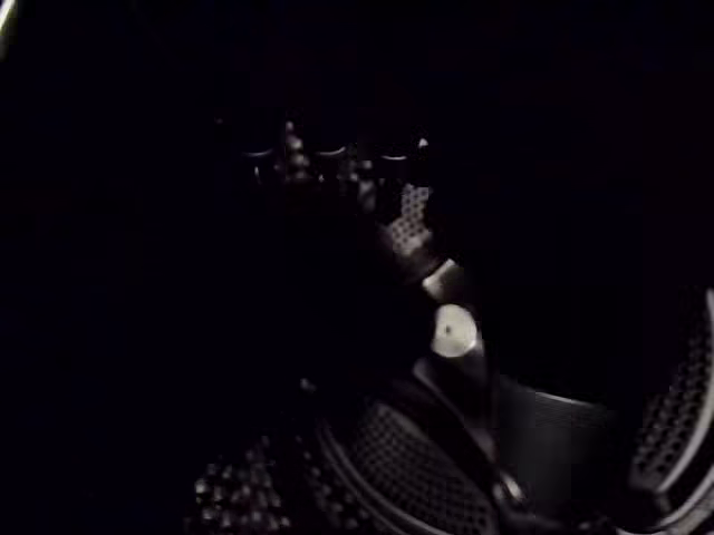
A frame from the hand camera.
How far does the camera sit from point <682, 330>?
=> 14.8 centimeters
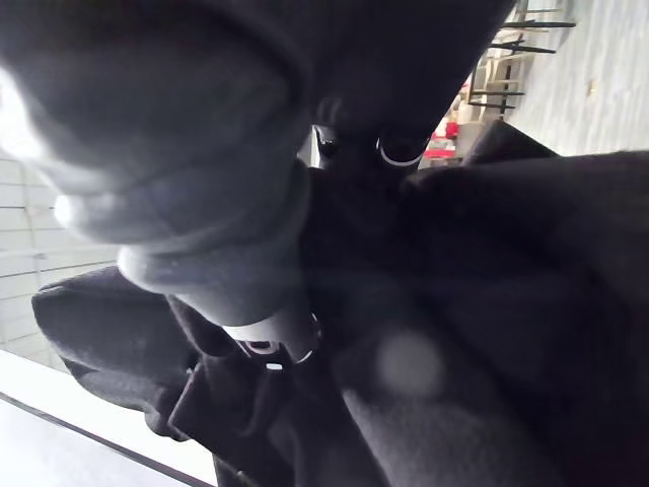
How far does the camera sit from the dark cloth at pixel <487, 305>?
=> 9.8 centimeters
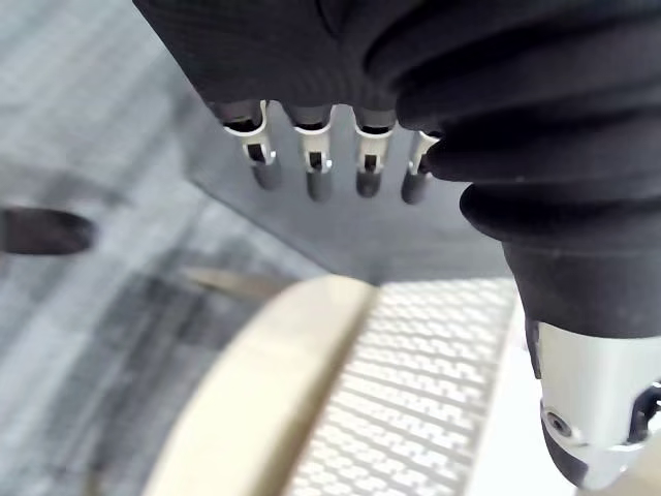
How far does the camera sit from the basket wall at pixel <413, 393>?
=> 19.1 centimeters
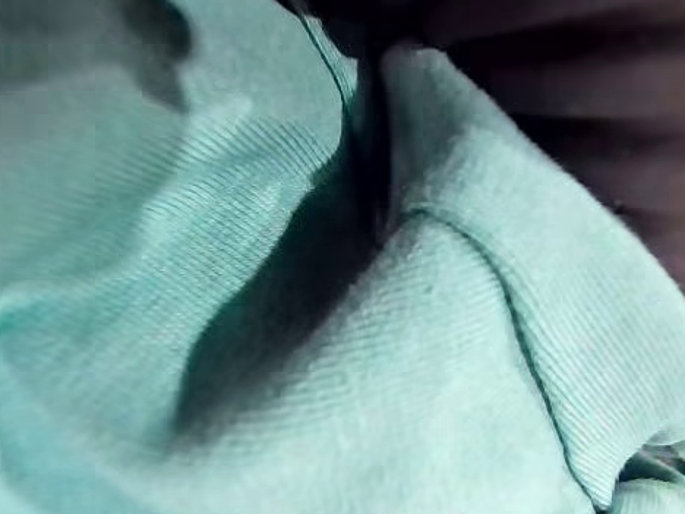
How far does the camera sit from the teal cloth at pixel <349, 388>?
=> 4.5 centimeters
